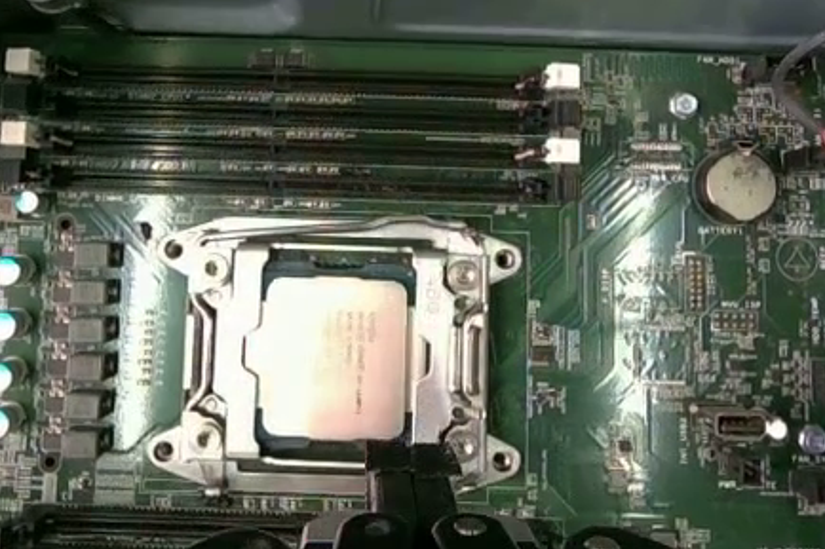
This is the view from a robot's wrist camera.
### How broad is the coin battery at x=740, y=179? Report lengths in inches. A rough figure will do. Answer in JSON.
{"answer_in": 1}

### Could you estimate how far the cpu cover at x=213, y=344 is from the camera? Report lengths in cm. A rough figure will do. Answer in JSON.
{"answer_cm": 21}

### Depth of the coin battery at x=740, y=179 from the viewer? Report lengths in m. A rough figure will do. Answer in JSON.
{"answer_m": 0.21}

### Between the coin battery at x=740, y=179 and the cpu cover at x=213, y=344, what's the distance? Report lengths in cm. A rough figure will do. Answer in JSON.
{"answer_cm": 15}

